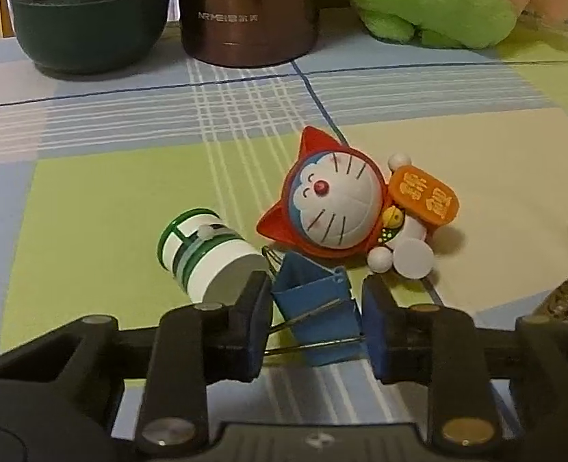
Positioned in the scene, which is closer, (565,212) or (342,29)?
(565,212)

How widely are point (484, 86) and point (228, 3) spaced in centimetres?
19.2

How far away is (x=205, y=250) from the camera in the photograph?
0.183 m

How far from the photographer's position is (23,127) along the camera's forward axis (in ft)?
0.928

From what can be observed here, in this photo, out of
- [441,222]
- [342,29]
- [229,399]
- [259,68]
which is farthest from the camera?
[342,29]

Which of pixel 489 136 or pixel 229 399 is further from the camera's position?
pixel 489 136

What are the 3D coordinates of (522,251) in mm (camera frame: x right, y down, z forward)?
(109, 12, 219)

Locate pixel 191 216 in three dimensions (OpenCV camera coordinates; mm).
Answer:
(-36, -5, 197)

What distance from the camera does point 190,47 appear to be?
1.182ft

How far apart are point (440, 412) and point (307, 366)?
11.3 centimetres

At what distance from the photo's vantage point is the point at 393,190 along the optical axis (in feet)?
0.653

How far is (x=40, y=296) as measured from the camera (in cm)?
19.3

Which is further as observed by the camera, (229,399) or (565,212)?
(565,212)

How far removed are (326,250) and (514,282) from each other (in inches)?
3.31

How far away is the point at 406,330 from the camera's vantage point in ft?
0.339

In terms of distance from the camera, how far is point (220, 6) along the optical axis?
0.327 metres

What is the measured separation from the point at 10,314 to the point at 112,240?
0.058 meters

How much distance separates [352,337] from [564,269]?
0.116m

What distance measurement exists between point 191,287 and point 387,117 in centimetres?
17.7

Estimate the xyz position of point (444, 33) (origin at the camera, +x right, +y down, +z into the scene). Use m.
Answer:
(0.126, -0.154, 0.368)

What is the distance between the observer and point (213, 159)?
268 mm

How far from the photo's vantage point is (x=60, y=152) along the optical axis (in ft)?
0.878

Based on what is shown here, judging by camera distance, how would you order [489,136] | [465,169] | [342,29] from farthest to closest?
[342,29], [489,136], [465,169]
